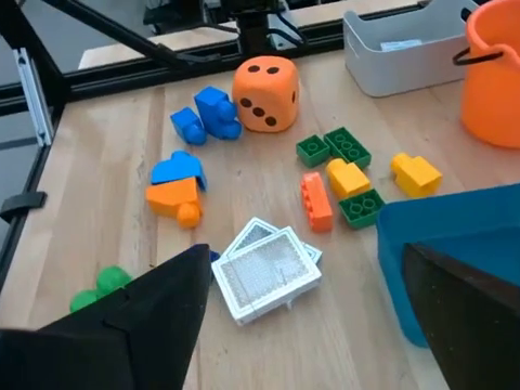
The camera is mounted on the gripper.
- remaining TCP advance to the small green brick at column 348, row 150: 13.4 in
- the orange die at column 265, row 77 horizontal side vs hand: Left
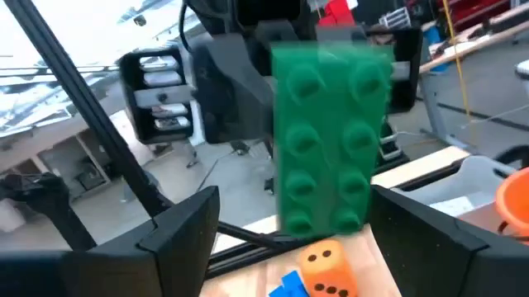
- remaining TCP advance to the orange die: 9.5 in
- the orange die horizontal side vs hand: Right
